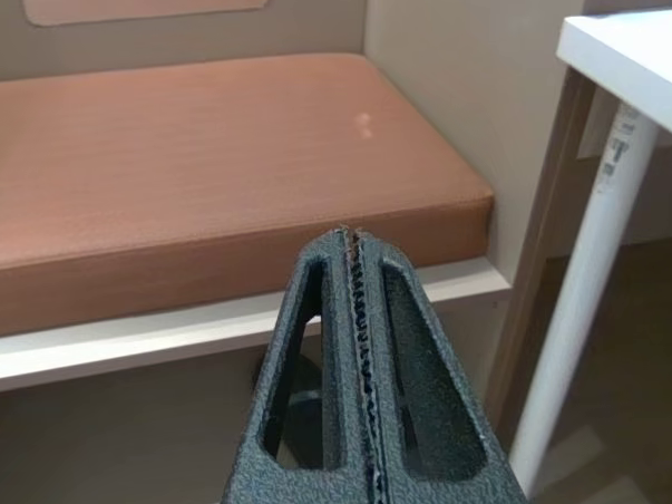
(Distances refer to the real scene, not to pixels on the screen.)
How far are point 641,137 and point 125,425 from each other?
2.651ft

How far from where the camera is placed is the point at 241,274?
757mm

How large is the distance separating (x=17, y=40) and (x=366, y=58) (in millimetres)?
507

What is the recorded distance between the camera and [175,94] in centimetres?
97.2

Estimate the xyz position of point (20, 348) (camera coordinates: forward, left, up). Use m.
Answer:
(0.693, 0.320, -0.097)

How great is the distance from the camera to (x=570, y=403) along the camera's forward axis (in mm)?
1254

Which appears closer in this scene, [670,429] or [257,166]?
[257,166]

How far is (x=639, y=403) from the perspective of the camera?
1.274 metres

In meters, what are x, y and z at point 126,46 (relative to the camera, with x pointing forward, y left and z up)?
(1.022, 0.304, 0.294)

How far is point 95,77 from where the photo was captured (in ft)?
3.279

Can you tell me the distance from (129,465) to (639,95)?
31.88 inches

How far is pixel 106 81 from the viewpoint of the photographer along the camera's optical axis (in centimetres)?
99.4

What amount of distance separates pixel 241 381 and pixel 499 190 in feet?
1.799

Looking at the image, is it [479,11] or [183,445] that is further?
[183,445]

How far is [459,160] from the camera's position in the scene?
0.866 metres

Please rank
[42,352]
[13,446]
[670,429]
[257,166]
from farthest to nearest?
1. [670,429]
2. [13,446]
3. [257,166]
4. [42,352]

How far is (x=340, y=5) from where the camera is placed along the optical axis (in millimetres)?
1101

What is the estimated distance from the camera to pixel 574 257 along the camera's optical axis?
0.746m

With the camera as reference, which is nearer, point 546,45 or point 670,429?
point 546,45

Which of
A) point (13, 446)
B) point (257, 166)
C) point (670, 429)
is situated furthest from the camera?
point (670, 429)

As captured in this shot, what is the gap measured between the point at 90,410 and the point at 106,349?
43.1 centimetres

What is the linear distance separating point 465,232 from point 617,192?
186mm

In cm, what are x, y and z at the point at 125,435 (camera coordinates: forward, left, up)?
(105.1, 32.3, -27.9)
